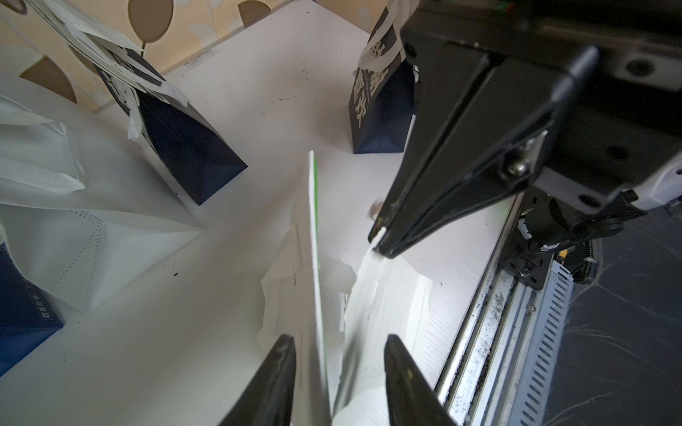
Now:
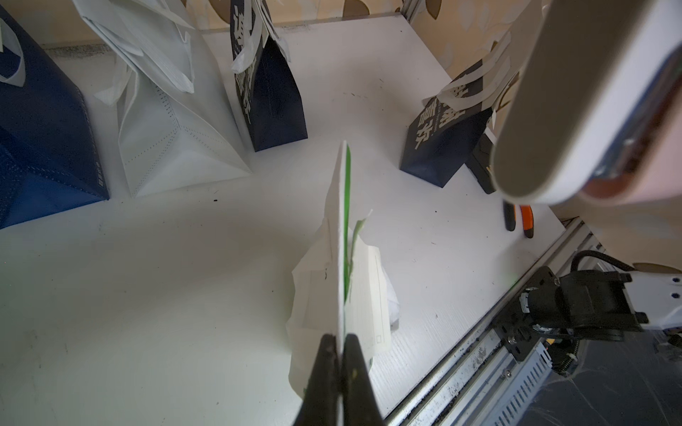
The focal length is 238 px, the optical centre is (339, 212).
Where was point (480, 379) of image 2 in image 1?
[506, 326]
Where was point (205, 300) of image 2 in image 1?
[201, 380]
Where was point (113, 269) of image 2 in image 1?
[95, 395]
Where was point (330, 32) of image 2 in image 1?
[235, 45]
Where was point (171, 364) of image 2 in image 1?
out of view
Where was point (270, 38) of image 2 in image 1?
[141, 94]
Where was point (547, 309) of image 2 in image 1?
[547, 226]
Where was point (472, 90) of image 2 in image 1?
[388, 43]
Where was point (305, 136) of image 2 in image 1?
[244, 166]
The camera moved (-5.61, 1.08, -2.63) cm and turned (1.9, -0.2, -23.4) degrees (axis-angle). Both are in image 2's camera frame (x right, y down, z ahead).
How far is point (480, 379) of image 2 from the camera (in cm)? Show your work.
Match in image 1: (506, 326)
Lens distortion: small, but non-square pixels can throw off triangulation
Depth by eye: about 36.7 cm
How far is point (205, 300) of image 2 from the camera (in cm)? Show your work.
Match in image 1: (201, 380)
Lens distortion: small, but non-square pixels can throw off triangulation
Depth by eye: about 31.0 cm
